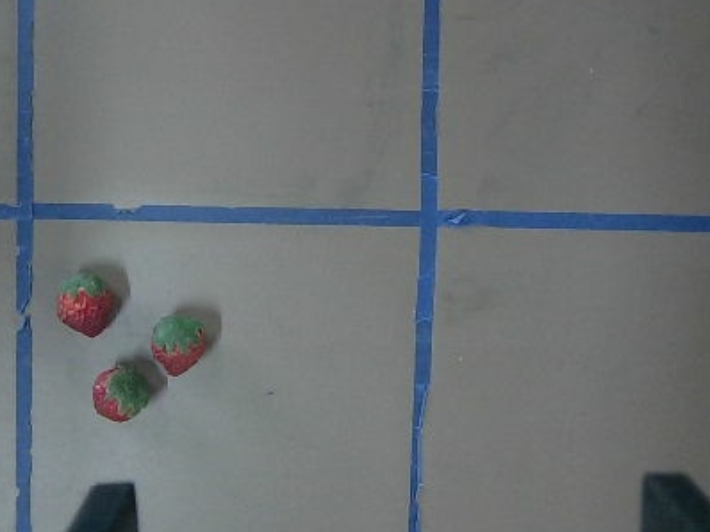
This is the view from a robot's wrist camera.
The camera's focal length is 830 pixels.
Along the gripper's forward direction, how far do the fingertips have left to the strawberry seen at (88,302)? (in centimetres) -> 31.4 cm
From the jaws, how far left or right is the strawberry seen at (88,302)? (in centimetres) -> left: 15.0 cm
